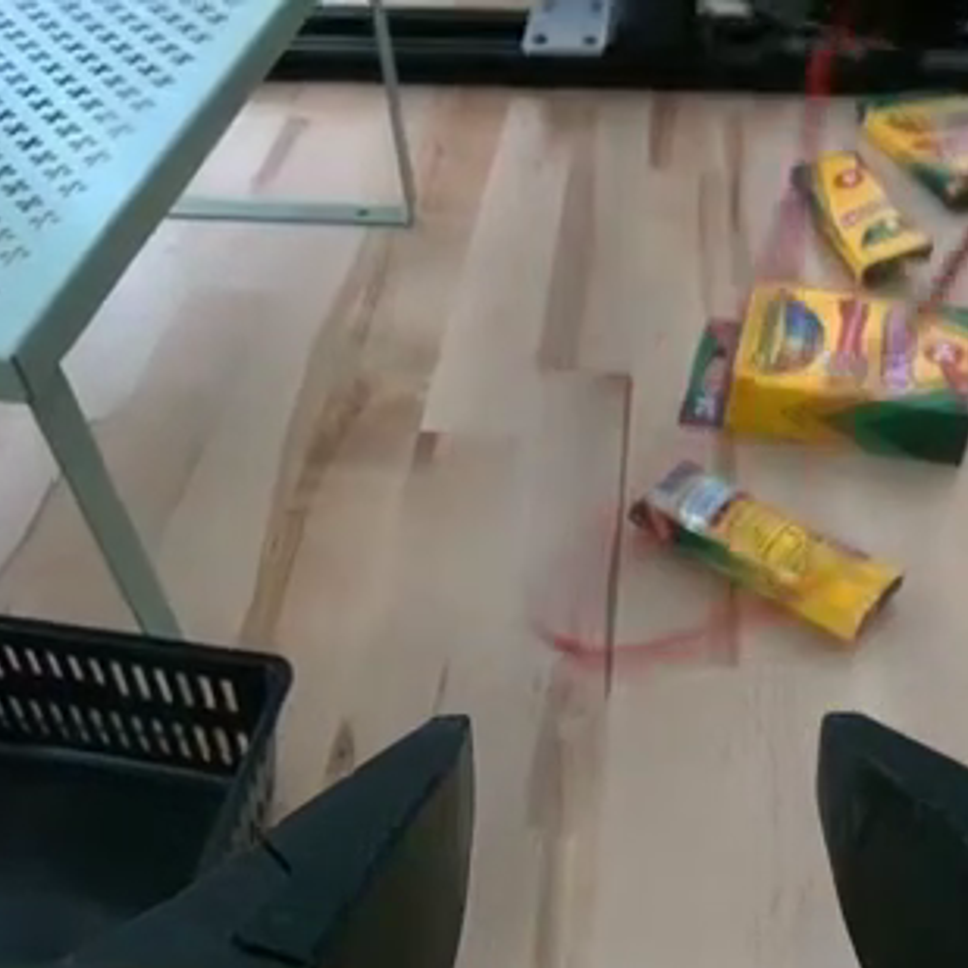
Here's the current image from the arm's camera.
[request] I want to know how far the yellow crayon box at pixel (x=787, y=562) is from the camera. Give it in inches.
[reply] 13.7 in
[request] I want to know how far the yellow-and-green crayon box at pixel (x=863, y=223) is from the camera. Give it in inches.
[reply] 19.4 in
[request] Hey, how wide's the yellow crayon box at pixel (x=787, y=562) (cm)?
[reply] 2.8 cm
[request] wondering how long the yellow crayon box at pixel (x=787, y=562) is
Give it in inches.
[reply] 3.5 in
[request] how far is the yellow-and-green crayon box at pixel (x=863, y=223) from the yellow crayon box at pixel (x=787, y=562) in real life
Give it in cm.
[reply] 23.0 cm
